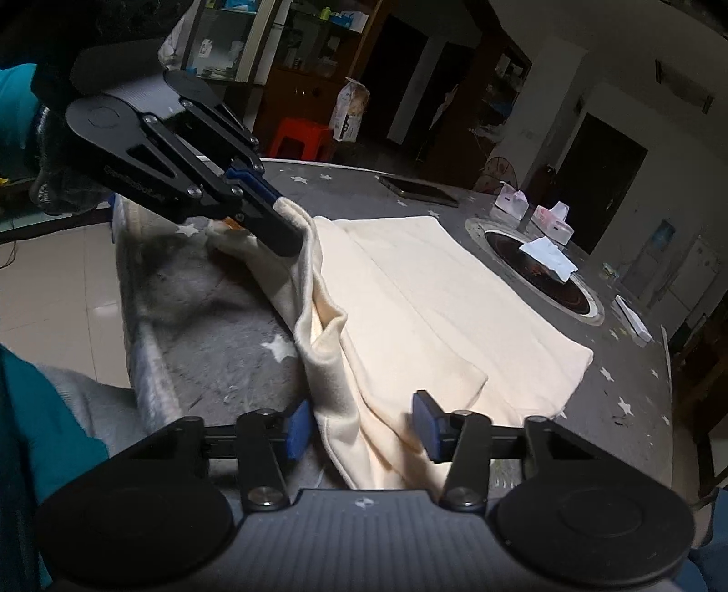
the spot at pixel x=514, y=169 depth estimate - 3.710 m
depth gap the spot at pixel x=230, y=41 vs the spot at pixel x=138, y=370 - 0.987 m
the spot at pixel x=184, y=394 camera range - 0.150 m
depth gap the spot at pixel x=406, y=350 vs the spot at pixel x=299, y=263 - 0.037 m
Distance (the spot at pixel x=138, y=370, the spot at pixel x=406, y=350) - 0.162 m
